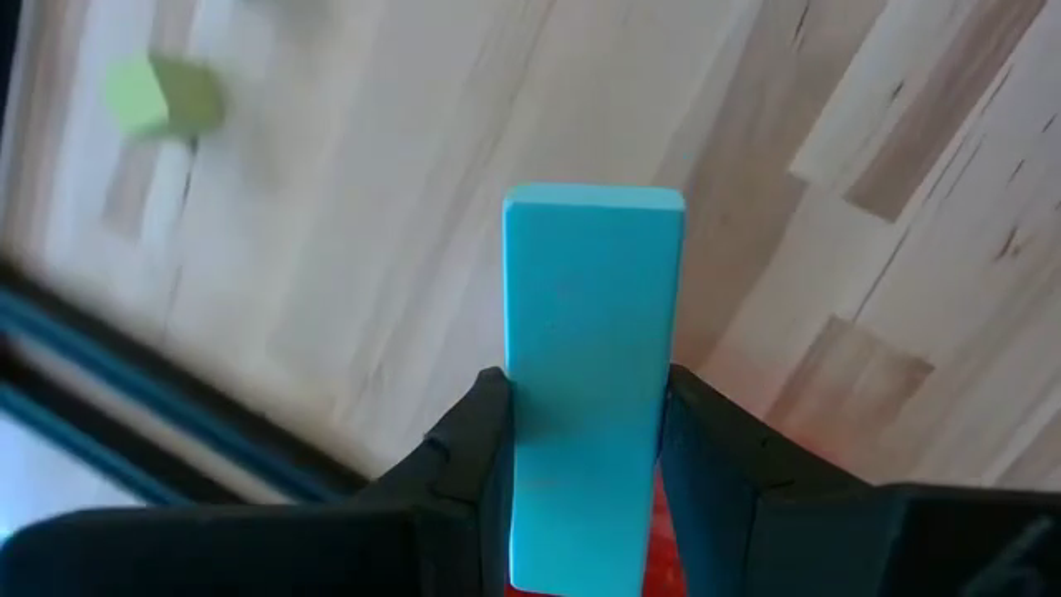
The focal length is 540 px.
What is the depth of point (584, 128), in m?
0.22
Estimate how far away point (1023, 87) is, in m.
0.18
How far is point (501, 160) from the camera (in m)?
0.23
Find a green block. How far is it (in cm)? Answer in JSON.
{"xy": [163, 90], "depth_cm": 22.6}
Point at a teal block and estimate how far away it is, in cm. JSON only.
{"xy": [591, 234], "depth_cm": 8.9}
